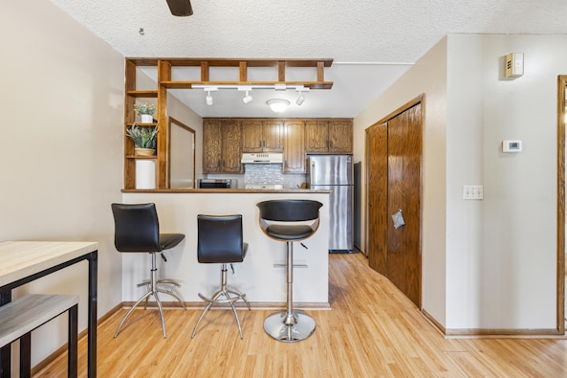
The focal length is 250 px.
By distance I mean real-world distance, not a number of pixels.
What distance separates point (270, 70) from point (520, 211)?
8.33 ft

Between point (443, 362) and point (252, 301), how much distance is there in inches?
61.3

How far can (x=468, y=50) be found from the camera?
1.89 metres

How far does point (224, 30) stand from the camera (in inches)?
75.2

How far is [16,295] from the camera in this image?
1473mm

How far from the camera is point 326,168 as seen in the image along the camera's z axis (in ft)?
13.7

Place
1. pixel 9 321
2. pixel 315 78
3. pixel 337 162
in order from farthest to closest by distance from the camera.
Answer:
pixel 337 162
pixel 315 78
pixel 9 321

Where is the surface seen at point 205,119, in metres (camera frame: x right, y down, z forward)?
(-1.44, -1.29, 4.53)

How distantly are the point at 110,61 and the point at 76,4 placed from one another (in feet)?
1.81

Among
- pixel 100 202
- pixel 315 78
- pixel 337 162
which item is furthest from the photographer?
pixel 337 162

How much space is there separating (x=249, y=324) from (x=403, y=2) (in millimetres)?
2667

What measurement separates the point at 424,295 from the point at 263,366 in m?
1.56

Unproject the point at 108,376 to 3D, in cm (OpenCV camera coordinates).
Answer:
(-108, 116, 157)

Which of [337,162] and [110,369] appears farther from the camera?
[337,162]

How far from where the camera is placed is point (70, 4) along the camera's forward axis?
165 centimetres

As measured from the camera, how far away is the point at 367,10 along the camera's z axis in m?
1.66

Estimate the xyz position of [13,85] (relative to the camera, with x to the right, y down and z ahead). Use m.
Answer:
(-1.56, -0.60, 1.43)

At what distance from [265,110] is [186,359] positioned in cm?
346

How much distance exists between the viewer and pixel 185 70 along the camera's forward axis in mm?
2639

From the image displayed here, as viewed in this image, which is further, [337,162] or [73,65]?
[337,162]

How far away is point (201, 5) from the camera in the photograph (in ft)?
5.37

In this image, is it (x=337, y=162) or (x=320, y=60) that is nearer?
(x=320, y=60)

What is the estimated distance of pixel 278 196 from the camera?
2329 mm
